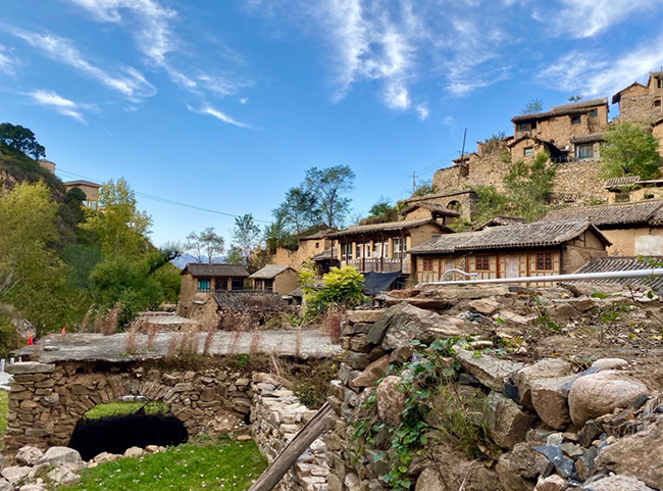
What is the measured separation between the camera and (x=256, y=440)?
27.5 ft

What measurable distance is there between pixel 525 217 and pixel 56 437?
30.2m

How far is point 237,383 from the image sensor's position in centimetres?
925

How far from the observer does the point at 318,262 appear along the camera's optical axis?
35062 millimetres

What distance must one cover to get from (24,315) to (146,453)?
20196 mm

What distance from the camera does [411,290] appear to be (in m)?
4.30

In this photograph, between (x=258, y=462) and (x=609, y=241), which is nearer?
(x=258, y=462)

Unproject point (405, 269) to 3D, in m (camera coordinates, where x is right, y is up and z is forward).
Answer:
(4.30, -1.42, 24.91)

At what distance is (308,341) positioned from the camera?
38.4ft

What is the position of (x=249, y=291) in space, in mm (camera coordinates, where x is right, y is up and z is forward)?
(-5222, -2919, 27234)

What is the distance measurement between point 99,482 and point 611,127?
1769 inches

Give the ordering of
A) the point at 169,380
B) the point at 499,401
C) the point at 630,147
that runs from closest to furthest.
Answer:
the point at 499,401 → the point at 169,380 → the point at 630,147

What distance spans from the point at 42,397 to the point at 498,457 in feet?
29.8

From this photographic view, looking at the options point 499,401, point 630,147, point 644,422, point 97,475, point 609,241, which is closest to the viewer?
point 644,422

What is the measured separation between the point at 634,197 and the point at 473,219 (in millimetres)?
10838

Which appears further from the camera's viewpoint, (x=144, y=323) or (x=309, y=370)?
(x=144, y=323)

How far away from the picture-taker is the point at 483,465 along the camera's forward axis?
2223 millimetres

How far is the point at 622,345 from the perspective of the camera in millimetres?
2670

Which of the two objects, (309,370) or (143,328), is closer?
(309,370)

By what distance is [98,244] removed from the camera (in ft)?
123

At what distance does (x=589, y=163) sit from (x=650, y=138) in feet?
15.1

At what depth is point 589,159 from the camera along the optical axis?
3719 cm

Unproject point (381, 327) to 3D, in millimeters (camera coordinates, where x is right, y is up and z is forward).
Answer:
(432, -699, 3668)
